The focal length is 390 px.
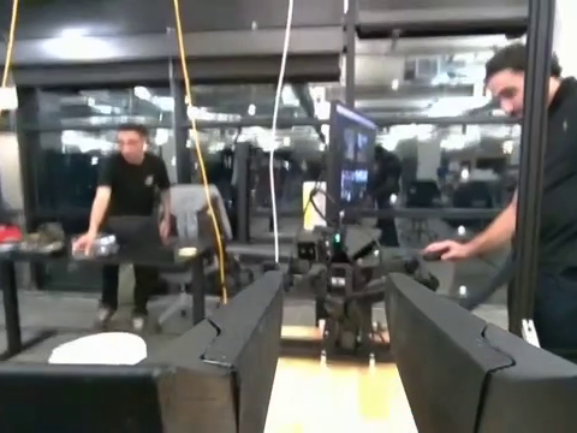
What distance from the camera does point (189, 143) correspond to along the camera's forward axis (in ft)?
13.140

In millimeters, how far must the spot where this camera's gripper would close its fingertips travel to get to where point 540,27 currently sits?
865

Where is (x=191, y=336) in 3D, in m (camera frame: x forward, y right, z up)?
(0.068, -0.017, -0.021)

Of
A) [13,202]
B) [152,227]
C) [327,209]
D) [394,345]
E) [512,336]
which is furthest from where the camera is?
[13,202]

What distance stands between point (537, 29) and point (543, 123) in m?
0.178

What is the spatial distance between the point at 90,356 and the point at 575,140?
4.195 ft

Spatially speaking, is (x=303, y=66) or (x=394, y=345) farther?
(x=303, y=66)

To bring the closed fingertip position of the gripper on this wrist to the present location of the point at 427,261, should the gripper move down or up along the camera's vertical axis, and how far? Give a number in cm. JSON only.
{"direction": "down", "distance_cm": 16.2}

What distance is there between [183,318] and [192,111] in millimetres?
2037

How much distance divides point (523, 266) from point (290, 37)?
11.294ft

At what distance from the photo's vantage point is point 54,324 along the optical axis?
340.8 cm

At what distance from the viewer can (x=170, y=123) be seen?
4.009m

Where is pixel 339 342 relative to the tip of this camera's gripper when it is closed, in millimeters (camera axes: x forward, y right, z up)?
(791, 107, -272)

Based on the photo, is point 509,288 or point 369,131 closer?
point 509,288

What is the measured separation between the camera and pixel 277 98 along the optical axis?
3854 mm

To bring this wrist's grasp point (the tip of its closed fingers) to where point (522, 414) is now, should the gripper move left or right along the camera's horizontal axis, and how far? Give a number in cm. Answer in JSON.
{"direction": "right", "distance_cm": 1.9}

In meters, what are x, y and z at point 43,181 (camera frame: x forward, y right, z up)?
(4.174, -2.607, 0.378)

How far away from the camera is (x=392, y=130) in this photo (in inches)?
148.29

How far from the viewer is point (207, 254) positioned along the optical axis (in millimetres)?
2638

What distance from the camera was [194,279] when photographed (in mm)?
2588

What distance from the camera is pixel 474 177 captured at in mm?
3663

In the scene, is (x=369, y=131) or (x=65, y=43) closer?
(x=369, y=131)

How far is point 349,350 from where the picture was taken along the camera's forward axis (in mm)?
891

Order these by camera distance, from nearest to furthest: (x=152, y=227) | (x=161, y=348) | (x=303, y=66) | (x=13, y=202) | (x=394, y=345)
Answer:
(x=394, y=345), (x=152, y=227), (x=161, y=348), (x=303, y=66), (x=13, y=202)

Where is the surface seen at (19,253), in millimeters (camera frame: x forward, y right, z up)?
(2400, -1650, -225)

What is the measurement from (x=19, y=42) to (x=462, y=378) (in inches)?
199.09

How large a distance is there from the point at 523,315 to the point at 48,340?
11.189 ft
